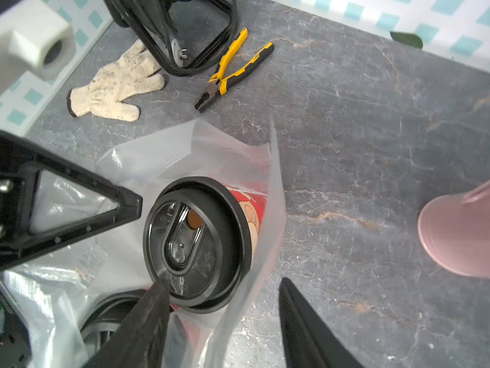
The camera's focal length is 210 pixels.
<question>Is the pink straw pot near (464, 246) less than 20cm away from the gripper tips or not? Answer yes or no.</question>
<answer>No</answer>
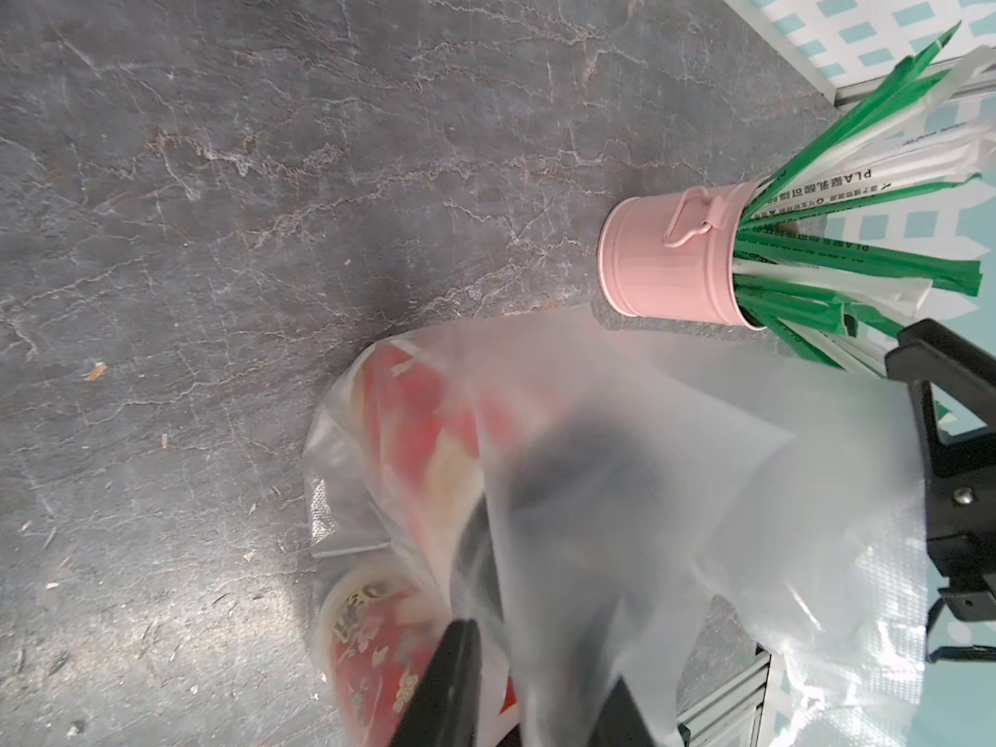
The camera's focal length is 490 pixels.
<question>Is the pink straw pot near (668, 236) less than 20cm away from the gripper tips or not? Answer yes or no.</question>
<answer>No</answer>
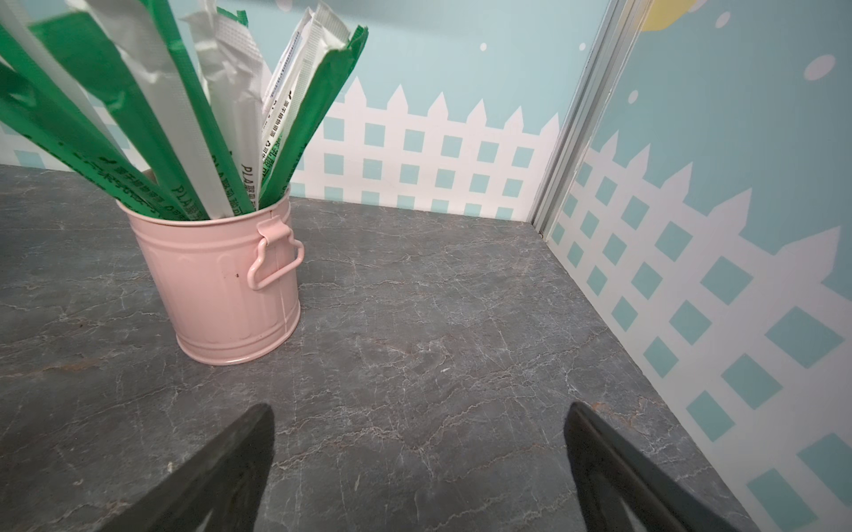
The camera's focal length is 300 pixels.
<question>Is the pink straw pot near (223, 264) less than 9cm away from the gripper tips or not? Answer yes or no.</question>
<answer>No</answer>
